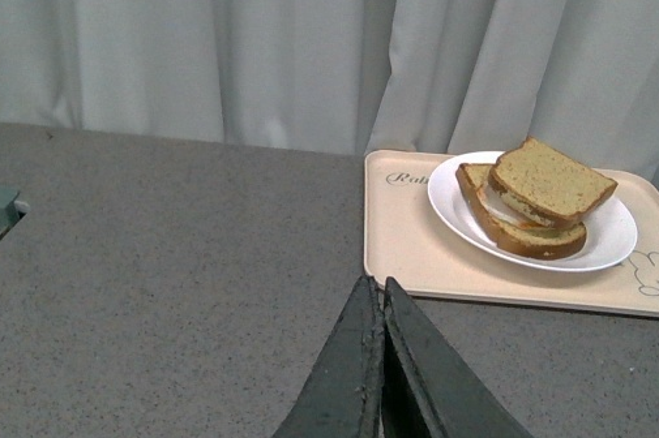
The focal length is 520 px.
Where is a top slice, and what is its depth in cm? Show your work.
Location: (535, 177)
Endpoints: (498, 160), (590, 209)
Span in the image = sqrt((590 - 498)^2 + (209 - 160)^2) = 104 px
Physical span: about 10.5 cm
Depth = focal length * physical span / span in the image = 520 * 10.5 / 104 = 52.5 cm
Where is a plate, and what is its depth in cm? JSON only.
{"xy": [611, 226], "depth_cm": 56.6}
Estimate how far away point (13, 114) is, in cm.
72.3
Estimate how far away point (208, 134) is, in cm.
71.3
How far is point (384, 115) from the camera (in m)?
0.670
